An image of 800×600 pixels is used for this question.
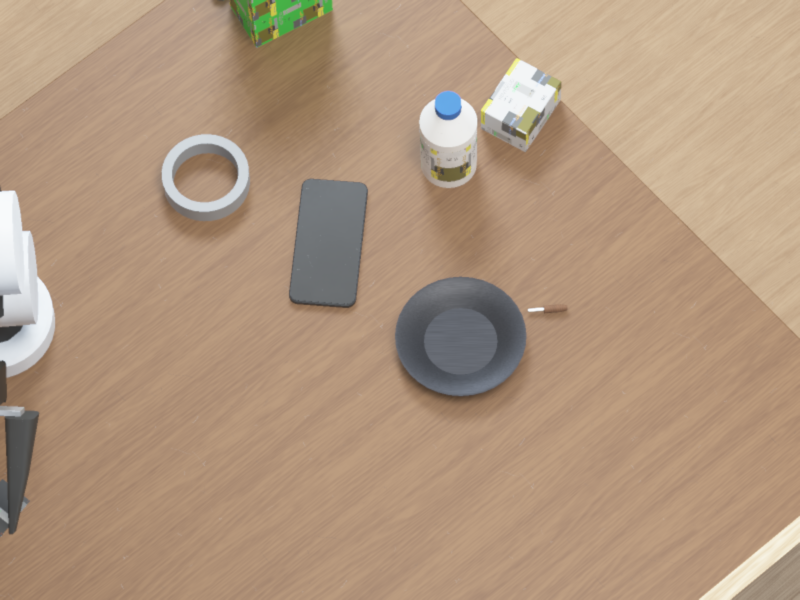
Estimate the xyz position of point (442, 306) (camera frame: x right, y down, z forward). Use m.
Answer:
(0.047, 0.007, 3.774)

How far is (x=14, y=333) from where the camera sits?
3.733 metres

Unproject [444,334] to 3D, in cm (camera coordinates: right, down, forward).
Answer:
(4.9, 3.8, 376.2)

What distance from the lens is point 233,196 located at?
3819 millimetres

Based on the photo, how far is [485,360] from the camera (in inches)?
147.54

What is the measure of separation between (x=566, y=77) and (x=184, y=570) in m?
1.474

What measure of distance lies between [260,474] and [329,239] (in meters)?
0.292

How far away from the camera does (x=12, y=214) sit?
10.773 ft

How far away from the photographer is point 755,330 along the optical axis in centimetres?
376.2

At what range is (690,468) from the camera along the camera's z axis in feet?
12.111

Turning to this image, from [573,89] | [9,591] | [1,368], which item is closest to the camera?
[1,368]

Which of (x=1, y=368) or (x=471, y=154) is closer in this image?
(x=1, y=368)

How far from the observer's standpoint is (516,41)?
4.932 m

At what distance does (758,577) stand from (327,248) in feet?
2.344

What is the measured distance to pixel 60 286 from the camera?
3801 mm

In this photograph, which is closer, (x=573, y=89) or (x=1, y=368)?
(x=1, y=368)

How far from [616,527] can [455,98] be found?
1.657 ft
